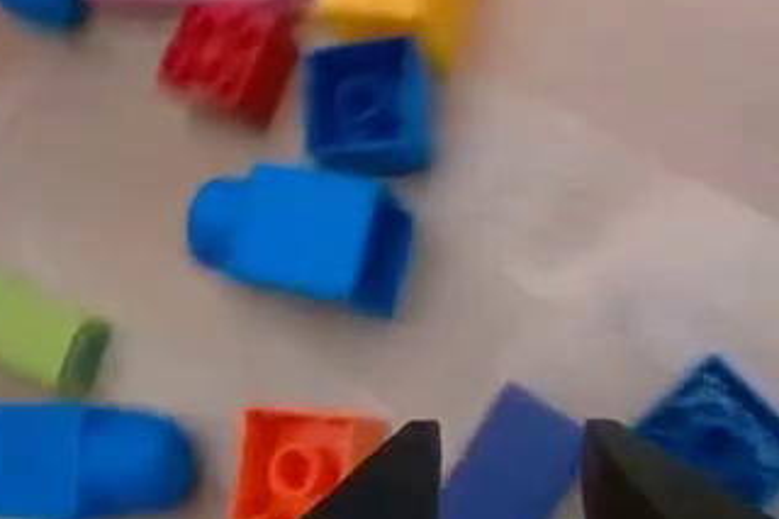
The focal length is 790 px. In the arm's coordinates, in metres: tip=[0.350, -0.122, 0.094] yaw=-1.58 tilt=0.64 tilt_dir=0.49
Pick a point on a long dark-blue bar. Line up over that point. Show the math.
Long dark-blue bar: at (490, 510)
Spot straight below the gripper: (609, 457)
Error right in the image ≈ -0.026 m
Error up in the image ≈ -0.013 m
Image right, in the arm's axes = (cos(yaw), sin(yaw)) = (cos(-1.58), sin(-1.58)) = (-0.009, -1.000)
Image up, in the arm's axes = (-sin(yaw), cos(yaw)) = (1.000, -0.009)
Move = error right × image right + error up × image up = -0.026 × (-0.009, -1.000) + (-0.013) × (1.000, -0.009) = (-0.013, 0.026) m
Goal = tip + move = (0.350, -0.122) + (-0.013, 0.026) = (0.337, -0.096) m
Distance to move = √((-0.013)² + 0.026²) = 0.029 m
Lined up before moving (within 0.02 m)? 0.029 ≥ 0.02, so no
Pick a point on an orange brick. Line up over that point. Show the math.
Orange brick: at (295, 464)
Spot straight below the gripper: (609, 457)
Error right in the image ≈ -0.077 m
Error up in the image ≈ -0.002 m
Image right, in the arm's axes = (cos(yaw), sin(yaw)) = (cos(-1.58), sin(-1.58)) = (-0.009, -1.000)
Image up, in the arm's axes = (-sin(yaw), cos(yaw)) = (1.000, -0.009)
Move = error right × image right + error up × image up = -0.077 × (-0.009, -1.000) + (-0.002) × (1.000, -0.009) = (-0.001, 0.077) m
Goal = tip + move = (0.350, -0.122) + (-0.001, 0.077) = (0.349, -0.045) m
Distance to move = √((-0.001)² + 0.077²) = 0.077 m
Lined up before moving (within 0.02 m)? 0.077 ≥ 0.02, so no
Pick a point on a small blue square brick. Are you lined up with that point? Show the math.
Small blue square brick: at (726, 420)
Spot straight below the gripper: (609, 457)
Error right in the image ≈ 0.029 m
Error up in the image ≈ 0.007 m
Image right, in the arm's axes = (cos(yaw), sin(yaw)) = (cos(-1.58), sin(-1.58)) = (-0.009, -1.000)
Image up, in the arm's axes = (-sin(yaw), cos(yaw)) = (1.000, -0.009)
Move = error right × image right + error up × image up = 0.029 × (-0.009, -1.000) + 0.007 × (1.000, -0.009) = (0.007, -0.029) m
Goal = tip + move = (0.350, -0.122) + (0.007, -0.029) = (0.357, -0.151) m
Distance to move = √(0.007² + (-0.029)²) = 0.030 m
Lined up (within 0.02 m)? 0.030 ≥ 0.02, so no
